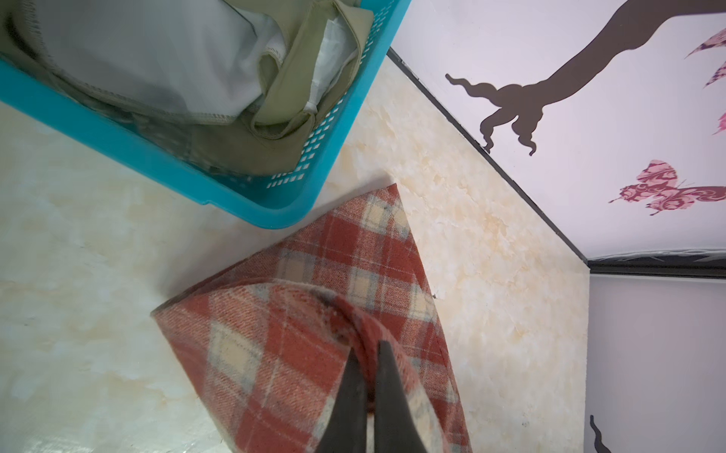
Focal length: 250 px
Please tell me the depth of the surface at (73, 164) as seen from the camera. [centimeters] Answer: 20.6 centimeters.
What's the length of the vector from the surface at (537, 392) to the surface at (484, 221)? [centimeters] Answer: 34.0 centimeters.
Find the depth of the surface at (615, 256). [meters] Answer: 0.728 meters.
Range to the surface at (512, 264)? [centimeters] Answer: 51.8 centimeters.
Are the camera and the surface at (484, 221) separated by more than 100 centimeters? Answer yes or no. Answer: No.
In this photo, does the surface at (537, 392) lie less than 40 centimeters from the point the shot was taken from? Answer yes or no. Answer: No.
